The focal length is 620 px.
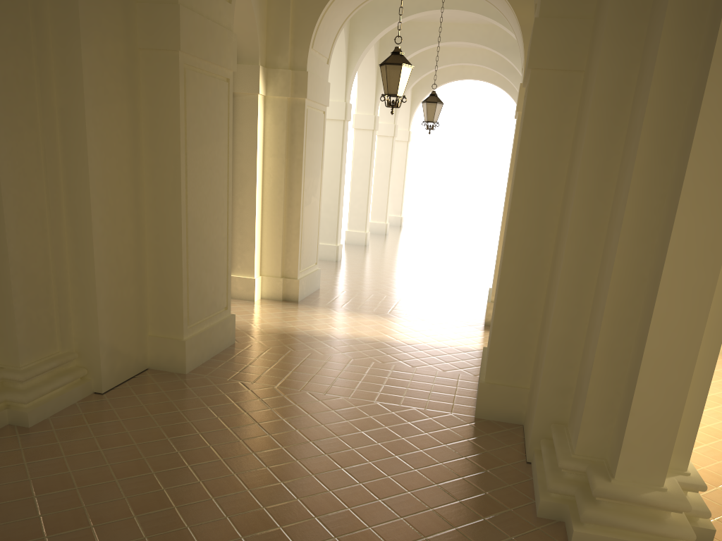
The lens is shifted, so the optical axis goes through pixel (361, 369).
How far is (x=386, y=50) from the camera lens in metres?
18.5

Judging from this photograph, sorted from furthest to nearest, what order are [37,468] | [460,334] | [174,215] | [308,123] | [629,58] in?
[308,123] → [460,334] → [174,215] → [37,468] → [629,58]

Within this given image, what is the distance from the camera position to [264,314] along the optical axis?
10.6 metres

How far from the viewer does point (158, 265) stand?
724 centimetres

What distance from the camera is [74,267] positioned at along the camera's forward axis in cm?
635

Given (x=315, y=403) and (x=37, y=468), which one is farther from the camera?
(x=315, y=403)

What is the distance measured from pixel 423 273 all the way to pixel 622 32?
36.7ft

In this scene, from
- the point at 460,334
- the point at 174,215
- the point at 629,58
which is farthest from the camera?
the point at 460,334

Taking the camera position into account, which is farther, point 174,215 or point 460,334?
point 460,334

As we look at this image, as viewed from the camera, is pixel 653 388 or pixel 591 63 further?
pixel 591 63

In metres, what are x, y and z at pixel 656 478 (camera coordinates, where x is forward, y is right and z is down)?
(4.59, 2.19, 0.82)

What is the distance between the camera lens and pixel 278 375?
774cm

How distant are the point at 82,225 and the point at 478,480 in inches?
181

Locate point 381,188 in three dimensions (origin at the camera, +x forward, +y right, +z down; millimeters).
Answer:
(23382, 788, -6841)

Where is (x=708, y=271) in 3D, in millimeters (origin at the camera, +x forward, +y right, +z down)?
(4098, 2305, -647)

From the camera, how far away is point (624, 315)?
4.63 metres

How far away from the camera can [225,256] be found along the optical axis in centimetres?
832

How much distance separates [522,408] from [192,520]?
12.5 ft

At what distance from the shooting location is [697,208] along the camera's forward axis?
13.1 feet

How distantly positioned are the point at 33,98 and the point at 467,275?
1198cm

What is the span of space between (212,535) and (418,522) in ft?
5.11

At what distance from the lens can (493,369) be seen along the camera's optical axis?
676 cm

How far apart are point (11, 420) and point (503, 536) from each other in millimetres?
4616
